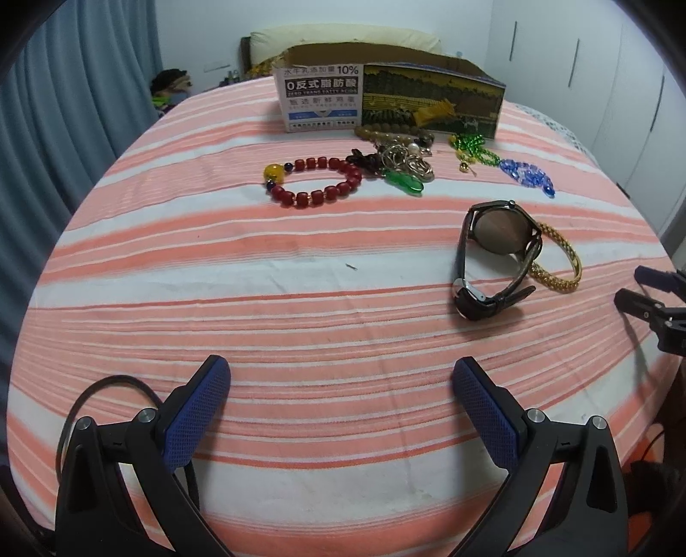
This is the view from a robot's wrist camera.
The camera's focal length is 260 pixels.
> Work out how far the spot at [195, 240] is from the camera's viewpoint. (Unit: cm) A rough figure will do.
I'd say 16 centimeters.
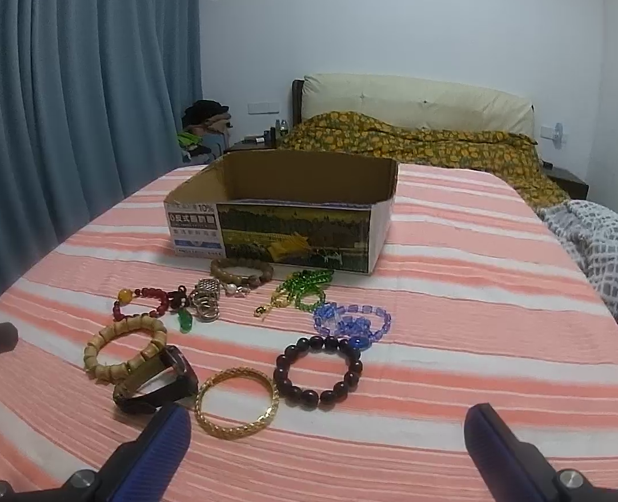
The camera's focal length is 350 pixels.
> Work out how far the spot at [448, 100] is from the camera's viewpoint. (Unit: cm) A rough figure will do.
I'd say 212 centimeters.
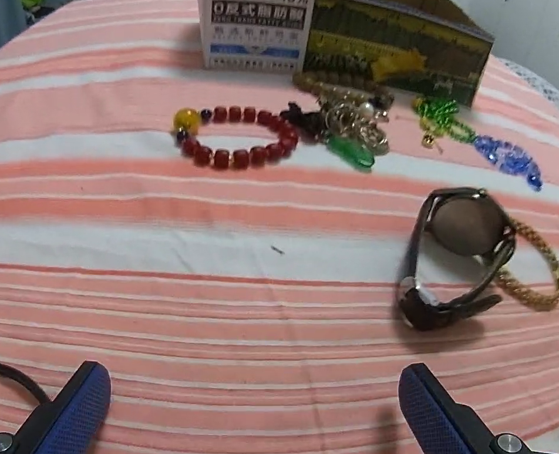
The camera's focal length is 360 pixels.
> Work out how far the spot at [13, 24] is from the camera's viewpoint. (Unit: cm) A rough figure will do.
I'd say 123 centimeters.
